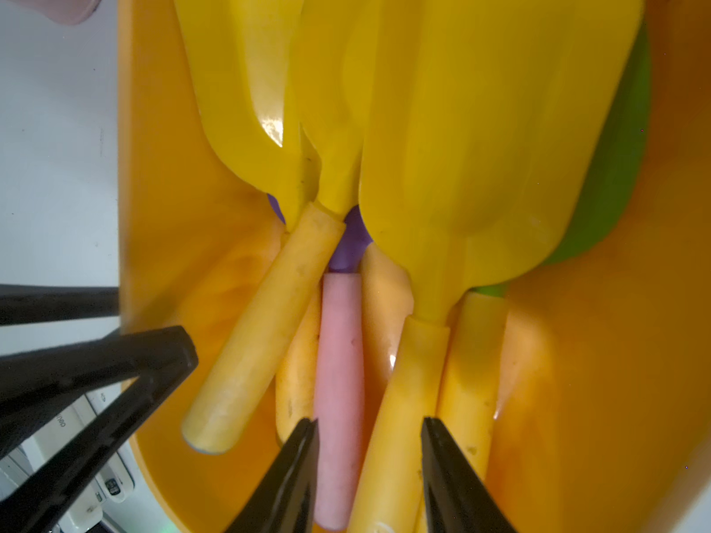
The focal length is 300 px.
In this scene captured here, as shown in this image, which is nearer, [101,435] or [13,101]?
[101,435]

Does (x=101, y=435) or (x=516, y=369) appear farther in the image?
(x=516, y=369)

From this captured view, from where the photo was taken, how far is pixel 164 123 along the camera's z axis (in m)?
0.098

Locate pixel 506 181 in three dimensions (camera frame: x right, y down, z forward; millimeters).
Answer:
(43, -23, 85)

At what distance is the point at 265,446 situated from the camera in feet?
0.471

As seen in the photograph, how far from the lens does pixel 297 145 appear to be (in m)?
0.109

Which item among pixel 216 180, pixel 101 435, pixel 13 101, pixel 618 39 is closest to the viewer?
pixel 618 39

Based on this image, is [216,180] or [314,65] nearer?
[314,65]

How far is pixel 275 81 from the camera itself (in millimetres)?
103

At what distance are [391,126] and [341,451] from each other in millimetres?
115

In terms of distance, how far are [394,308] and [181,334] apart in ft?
0.277

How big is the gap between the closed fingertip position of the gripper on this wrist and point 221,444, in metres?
0.049

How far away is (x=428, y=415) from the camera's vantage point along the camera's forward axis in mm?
102

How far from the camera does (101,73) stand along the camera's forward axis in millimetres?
175

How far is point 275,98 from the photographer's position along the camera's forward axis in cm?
10.5

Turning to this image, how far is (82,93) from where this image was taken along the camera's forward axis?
18.4cm

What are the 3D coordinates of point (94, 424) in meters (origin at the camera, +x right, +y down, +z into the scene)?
(-0.080, 0.045, 0.093)

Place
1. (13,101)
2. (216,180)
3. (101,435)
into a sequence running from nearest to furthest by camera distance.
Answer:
(101,435) → (216,180) → (13,101)

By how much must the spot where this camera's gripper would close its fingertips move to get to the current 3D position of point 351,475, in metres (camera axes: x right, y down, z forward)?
(-0.004, 0.029, 0.027)

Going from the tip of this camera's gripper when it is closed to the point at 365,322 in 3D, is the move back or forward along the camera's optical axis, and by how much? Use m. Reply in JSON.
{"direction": "forward", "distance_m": 0.048}

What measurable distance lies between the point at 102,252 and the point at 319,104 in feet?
0.670

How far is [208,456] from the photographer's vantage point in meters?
0.131

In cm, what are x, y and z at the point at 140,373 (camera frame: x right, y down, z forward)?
(-6.6, 3.1, 9.3)

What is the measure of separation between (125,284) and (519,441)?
154 millimetres

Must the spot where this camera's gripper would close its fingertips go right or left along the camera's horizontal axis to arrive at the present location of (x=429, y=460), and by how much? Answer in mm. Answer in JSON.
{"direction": "right", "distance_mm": 18}

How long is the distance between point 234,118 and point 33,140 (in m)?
0.209

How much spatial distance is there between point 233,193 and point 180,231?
0.026 meters
